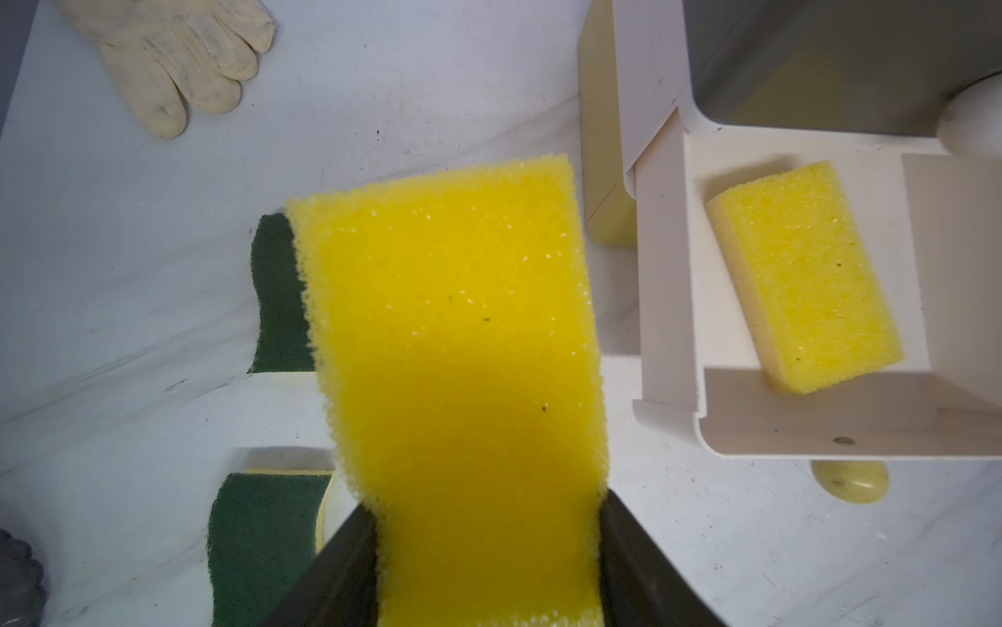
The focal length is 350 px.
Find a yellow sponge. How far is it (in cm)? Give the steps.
Pixel: (443, 270)
Edge pixels: (330, 427), (601, 386)
Size in pixels = sqrt((601 - 330)**2 + (427 - 386)**2) = 274 px
Real size ~ 6.4 cm
Distance from the camera = focal length * real size / size in pixels = 350 * 6.4 / 274 = 8.2 cm
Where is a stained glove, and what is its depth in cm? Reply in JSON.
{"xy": [172, 46], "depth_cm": 29.6}
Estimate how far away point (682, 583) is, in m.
0.063
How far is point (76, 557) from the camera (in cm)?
23.5
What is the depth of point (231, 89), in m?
0.296
